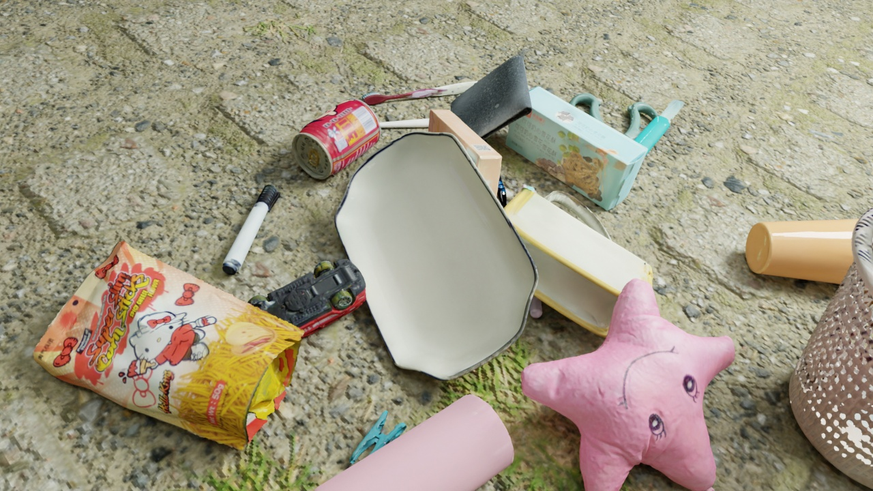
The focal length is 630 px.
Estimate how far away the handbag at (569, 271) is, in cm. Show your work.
Opposite edges: (514, 196), (651, 283)
Physical size: about 17.2 cm
Apparent size = sqrt((651 - 514)^2 + (283 - 196)^2) = 162 px
Depth = focal length * physical size / apparent size = 630 * 17.2 / 162 = 66.9 cm
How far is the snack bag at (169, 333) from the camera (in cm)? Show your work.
Opposite edges: (66, 302), (278, 406)
Physical size: about 20.0 cm
Apparent size = sqrt((278 - 66)^2 + (406 - 302)^2) = 236 px
Depth = focal length * physical size / apparent size = 630 * 20.0 / 236 = 53.4 cm
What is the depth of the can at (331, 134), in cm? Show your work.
Opposite edges: (299, 164), (374, 113)
Physical size: about 11.0 cm
Apparent size = sqrt((374 - 299)^2 + (164 - 113)^2) = 91 px
Depth = focal length * physical size / apparent size = 630 * 11.0 / 91 = 76.2 cm
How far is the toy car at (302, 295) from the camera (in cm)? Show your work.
Opposite edges: (269, 313), (357, 267)
Physical size: about 9.3 cm
Apparent size = sqrt((357 - 269)^2 + (313 - 267)^2) = 99 px
Depth = focal length * physical size / apparent size = 630 * 9.3 / 99 = 59.2 cm
